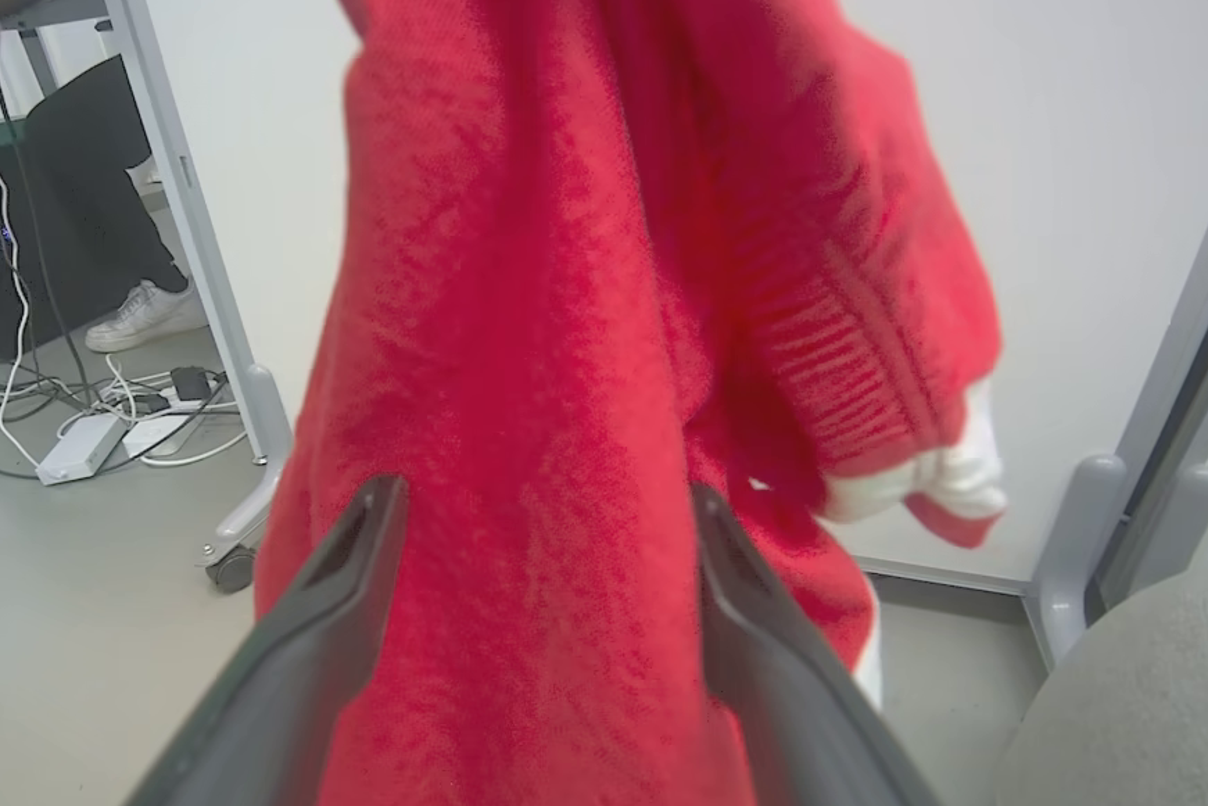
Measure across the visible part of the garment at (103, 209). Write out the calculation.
Actual size ≈ 46.1 cm
Edge pixels: (68, 82), (127, 292)
Size in pixels = sqrt((127 - 68)^2 + (292 - 82)^2) = 218 px
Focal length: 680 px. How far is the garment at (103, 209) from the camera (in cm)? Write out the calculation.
Depth = focal length * actual size / size in pixels = 680 * 46.1 / 218 = 143.8 cm
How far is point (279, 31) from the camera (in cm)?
64.9
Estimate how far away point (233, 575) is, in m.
0.883
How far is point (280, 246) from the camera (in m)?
0.788
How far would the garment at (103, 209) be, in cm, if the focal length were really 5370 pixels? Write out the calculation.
Depth = focal length * actual size / size in pixels = 5370 * 46.1 / 218 = 1135.6 cm
